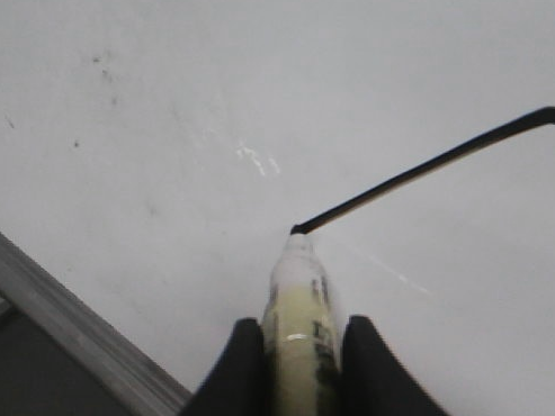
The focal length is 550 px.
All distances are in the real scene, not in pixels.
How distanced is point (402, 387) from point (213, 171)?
11.7 cm

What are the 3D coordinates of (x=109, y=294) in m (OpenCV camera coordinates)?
(-0.062, 0.032, 0.208)

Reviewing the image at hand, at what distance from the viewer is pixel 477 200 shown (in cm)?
14.5

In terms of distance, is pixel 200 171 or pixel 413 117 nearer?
pixel 413 117

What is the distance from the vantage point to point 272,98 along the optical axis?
0.577 feet

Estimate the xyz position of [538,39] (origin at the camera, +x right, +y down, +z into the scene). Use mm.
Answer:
(67, -43, 139)

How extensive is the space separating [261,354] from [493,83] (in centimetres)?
9.6

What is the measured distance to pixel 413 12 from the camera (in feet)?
0.509

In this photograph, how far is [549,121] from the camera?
0.137 metres

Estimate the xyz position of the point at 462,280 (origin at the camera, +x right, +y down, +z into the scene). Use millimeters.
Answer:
(50, 20, 146)

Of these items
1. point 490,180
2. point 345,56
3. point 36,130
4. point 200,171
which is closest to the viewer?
point 490,180

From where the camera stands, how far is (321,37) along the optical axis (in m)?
0.168

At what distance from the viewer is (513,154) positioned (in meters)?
0.141

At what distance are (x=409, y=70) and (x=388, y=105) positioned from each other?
0.011 m

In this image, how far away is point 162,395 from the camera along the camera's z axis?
0.630 feet

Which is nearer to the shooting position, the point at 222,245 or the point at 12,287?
the point at 222,245

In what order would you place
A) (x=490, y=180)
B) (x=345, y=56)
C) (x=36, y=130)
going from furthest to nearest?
(x=36, y=130), (x=345, y=56), (x=490, y=180)

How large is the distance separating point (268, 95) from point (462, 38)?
61 mm

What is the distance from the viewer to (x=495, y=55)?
14.4 cm

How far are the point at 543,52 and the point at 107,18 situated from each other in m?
0.153

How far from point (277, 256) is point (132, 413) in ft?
0.263

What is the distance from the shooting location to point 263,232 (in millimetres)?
177

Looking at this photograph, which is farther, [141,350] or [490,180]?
[141,350]
